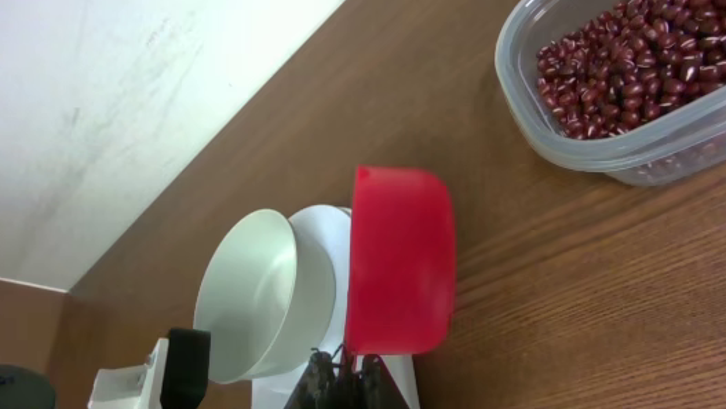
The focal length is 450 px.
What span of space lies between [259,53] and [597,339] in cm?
52.3

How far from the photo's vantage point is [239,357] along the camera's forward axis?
317mm

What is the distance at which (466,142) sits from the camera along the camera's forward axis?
329 millimetres

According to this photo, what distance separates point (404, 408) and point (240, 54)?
595 mm

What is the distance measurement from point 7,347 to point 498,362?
101.2 cm

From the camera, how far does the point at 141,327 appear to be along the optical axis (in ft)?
2.034

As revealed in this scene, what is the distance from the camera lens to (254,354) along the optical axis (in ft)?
1.059

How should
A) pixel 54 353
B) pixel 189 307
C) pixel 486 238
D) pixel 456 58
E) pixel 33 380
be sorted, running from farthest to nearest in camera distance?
pixel 54 353 → pixel 189 307 → pixel 456 58 → pixel 486 238 → pixel 33 380

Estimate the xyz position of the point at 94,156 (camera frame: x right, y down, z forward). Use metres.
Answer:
(-0.423, -0.076, 0.692)

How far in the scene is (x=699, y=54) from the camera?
18.8 centimetres

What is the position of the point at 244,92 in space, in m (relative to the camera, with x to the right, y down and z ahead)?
(-0.169, -0.159, 0.638)

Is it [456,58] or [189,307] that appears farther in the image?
[189,307]

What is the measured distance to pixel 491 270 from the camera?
275 mm

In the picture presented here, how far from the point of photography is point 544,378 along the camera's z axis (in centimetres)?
23.1

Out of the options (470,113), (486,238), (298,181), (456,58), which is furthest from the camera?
(298,181)

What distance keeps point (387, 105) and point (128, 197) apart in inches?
22.50

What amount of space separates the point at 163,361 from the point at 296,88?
387 millimetres

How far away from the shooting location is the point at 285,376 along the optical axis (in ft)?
0.999

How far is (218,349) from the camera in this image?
319mm

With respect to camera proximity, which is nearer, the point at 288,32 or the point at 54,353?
the point at 288,32

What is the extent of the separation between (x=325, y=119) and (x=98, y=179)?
47.8 centimetres

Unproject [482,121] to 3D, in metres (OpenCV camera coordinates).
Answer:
(0.086, -0.060, 0.325)
